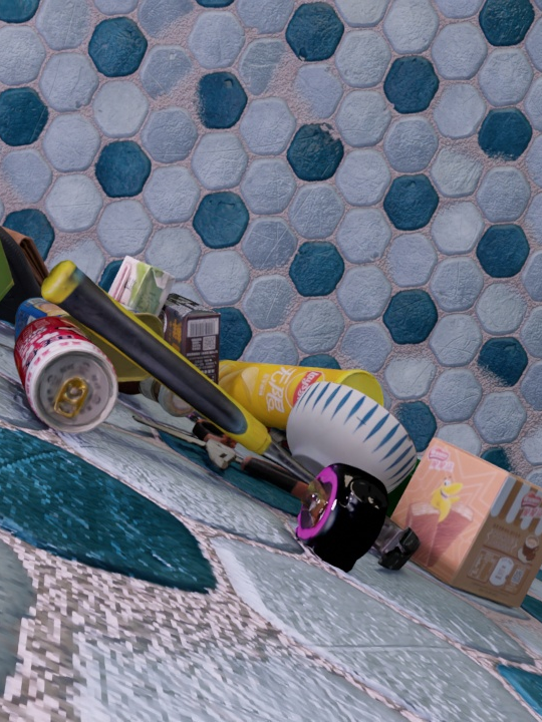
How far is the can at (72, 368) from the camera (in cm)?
58.2
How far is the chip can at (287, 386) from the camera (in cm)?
96.3
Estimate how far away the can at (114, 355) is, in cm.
76.1
